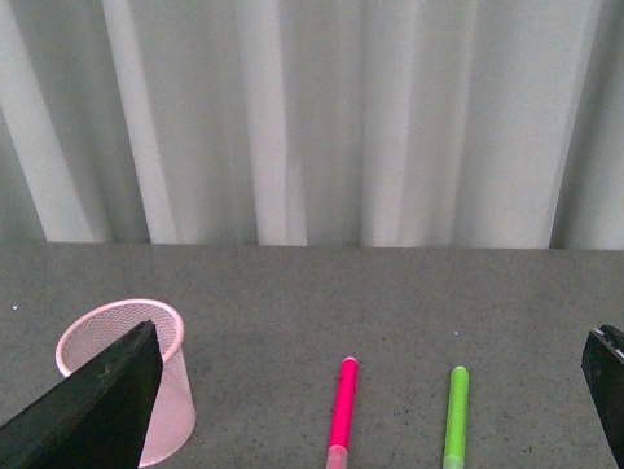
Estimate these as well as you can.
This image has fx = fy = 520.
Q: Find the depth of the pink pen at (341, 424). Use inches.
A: Around 16.0 inches.
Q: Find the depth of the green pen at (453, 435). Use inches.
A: Around 15.6 inches.
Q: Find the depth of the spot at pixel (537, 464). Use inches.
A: Around 15.2 inches.
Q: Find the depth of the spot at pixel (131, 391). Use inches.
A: Around 3.4 inches.
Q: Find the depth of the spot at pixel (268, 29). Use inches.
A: Around 20.6 inches.
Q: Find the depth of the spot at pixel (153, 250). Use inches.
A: Around 26.0 inches.
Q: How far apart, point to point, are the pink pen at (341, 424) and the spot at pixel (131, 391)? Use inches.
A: About 13.6 inches, straight-line.
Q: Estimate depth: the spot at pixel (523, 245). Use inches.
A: Maybe 25.9 inches.
